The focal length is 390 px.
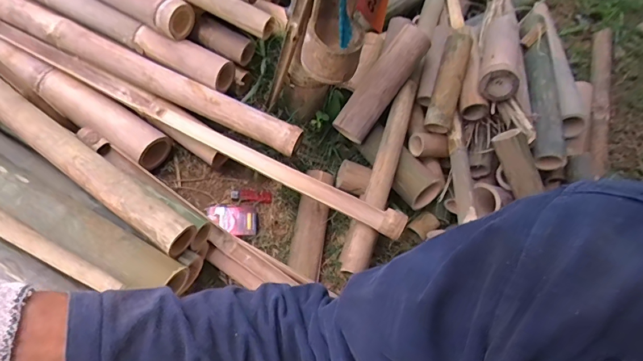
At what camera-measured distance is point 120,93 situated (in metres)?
0.770

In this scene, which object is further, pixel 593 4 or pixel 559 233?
pixel 593 4

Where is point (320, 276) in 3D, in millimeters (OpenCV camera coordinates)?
(-3, 191, 783)

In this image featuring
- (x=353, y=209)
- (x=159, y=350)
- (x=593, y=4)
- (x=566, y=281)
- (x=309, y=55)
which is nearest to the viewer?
(x=566, y=281)

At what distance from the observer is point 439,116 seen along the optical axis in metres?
0.771

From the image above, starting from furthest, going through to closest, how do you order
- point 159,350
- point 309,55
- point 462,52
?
point 462,52 > point 309,55 > point 159,350

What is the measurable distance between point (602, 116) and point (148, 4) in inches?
42.18

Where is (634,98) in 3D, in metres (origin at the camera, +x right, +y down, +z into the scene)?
(0.838, -0.219, 1.052)

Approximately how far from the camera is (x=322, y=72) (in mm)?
591

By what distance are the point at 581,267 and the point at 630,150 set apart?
1.052m

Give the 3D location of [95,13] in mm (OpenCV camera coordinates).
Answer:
(-453, -335, 790)

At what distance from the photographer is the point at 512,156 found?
71.6 centimetres

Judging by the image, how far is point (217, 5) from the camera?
2.347ft

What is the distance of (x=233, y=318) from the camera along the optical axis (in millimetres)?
336

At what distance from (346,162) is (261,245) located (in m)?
0.255

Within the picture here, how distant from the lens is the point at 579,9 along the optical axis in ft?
3.900

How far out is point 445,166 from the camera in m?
0.861

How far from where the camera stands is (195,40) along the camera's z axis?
797 millimetres

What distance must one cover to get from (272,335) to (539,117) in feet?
2.243

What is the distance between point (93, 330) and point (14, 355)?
45 mm

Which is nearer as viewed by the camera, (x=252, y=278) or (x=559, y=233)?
(x=559, y=233)

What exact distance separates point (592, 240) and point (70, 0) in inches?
38.36

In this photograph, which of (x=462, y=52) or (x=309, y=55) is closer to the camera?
(x=309, y=55)
